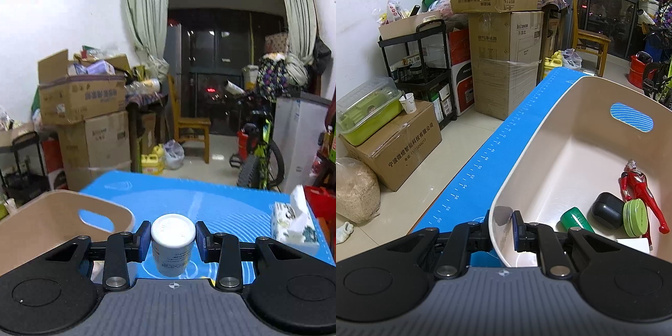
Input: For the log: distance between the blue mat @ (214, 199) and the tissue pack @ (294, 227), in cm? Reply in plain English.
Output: ~25.4 centimeters
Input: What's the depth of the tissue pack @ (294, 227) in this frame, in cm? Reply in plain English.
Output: 26.8 centimeters or so.
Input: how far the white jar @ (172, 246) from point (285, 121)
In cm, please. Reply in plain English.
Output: It's about 162.3 centimeters.
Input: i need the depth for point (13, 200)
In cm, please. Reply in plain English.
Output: Depth: 74.7 centimeters.
